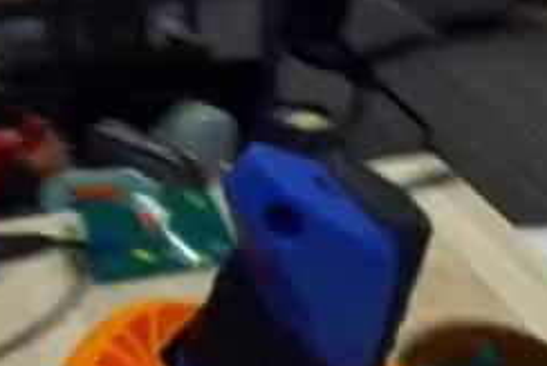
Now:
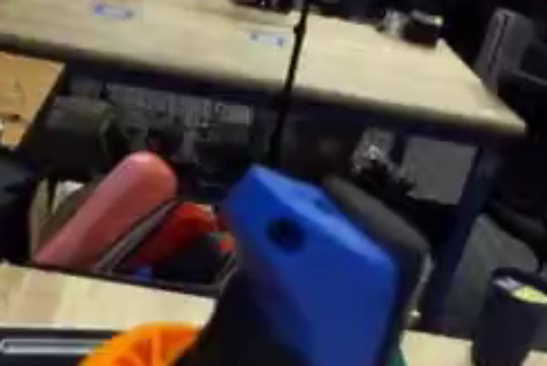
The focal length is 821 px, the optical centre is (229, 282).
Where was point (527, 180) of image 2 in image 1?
[314, 10]
